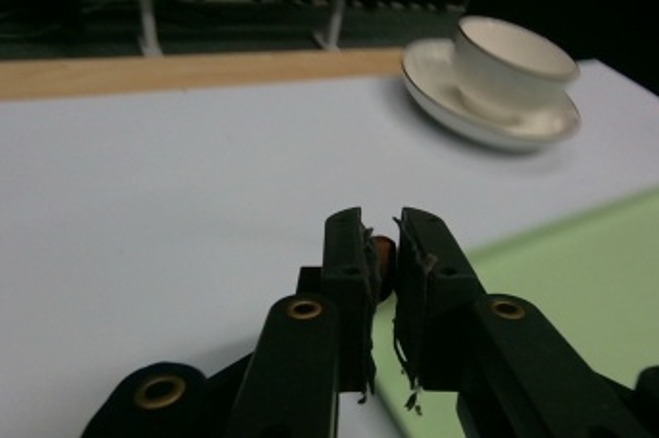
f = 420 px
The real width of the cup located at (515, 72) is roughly 99 millimetres.
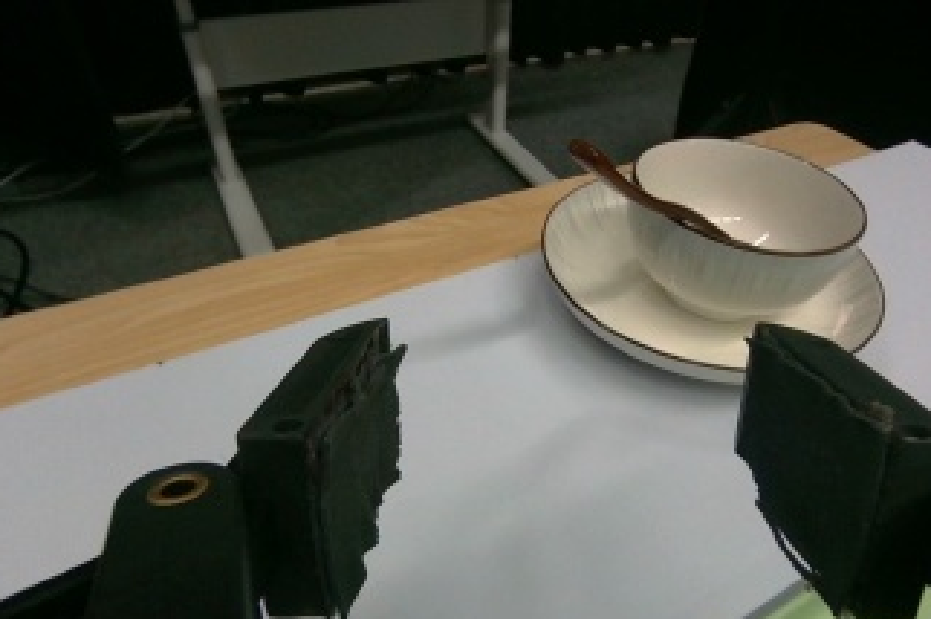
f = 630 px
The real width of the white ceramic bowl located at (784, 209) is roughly 108 millimetres.
